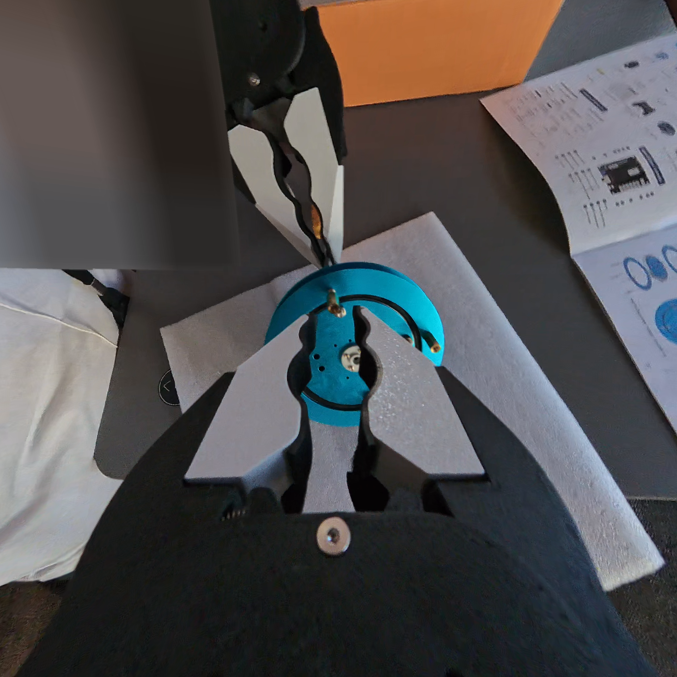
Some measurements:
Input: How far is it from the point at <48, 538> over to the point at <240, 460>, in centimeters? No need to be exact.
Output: Around 30 centimeters.
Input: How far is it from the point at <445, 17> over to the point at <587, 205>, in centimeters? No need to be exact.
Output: Around 21 centimeters.
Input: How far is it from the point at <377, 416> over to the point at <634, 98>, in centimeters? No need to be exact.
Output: Around 43 centimeters.
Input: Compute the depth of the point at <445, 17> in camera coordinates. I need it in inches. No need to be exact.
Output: Around 10 inches.
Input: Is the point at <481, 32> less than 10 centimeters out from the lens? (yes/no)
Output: No.
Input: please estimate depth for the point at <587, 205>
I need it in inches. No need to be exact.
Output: Around 10 inches.
